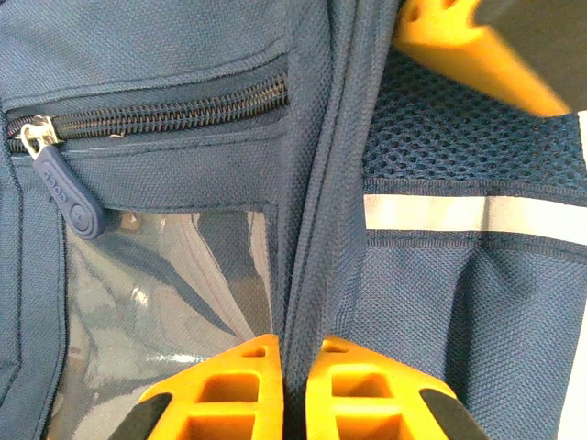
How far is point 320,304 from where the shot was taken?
74 millimetres

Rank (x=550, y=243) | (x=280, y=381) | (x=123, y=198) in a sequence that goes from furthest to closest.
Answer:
1. (x=123, y=198)
2. (x=550, y=243)
3. (x=280, y=381)

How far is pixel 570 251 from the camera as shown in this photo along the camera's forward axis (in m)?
0.10

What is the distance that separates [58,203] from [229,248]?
0.242 feet

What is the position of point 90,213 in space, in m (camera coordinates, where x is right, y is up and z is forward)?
(-0.079, 0.003, 0.141)

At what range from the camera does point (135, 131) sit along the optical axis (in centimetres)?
13.0

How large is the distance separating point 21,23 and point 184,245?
0.10 metres

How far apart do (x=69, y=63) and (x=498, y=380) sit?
18.0 centimetres

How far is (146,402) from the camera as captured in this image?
61mm

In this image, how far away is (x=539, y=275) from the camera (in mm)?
101

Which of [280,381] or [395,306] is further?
[395,306]

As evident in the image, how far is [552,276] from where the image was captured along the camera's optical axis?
0.328 ft

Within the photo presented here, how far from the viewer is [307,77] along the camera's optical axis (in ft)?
0.25

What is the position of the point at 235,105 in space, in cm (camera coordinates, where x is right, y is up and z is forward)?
(-1.8, 3.8, 11.9)

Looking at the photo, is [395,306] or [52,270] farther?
[52,270]

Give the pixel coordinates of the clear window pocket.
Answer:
(165, 293)

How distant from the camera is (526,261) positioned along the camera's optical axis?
10.2 centimetres

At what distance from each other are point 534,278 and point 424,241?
0.102 ft
